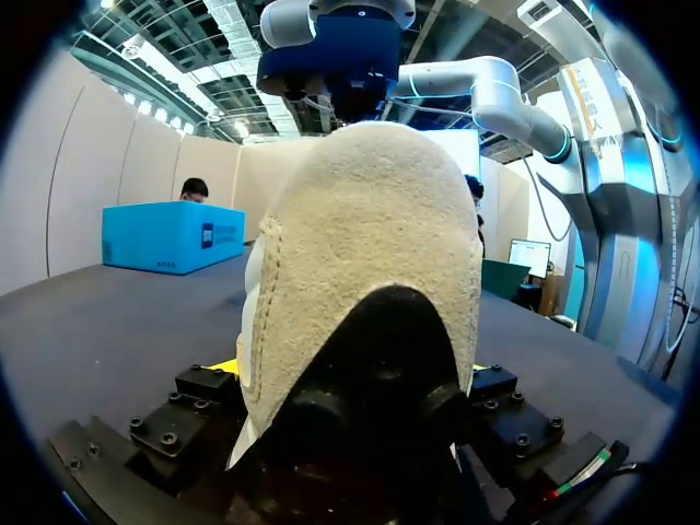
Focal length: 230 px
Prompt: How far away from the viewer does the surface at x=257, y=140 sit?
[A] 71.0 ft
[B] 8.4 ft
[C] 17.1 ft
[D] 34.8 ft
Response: C

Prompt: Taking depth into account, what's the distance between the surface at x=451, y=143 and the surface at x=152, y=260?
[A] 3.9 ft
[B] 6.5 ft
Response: B

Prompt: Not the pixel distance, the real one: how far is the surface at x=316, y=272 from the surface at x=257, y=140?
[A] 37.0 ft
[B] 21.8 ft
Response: B

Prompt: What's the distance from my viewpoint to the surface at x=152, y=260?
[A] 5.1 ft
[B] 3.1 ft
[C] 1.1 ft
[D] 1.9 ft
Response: C

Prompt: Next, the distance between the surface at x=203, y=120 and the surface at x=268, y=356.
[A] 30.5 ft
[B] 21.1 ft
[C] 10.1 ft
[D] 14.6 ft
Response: B

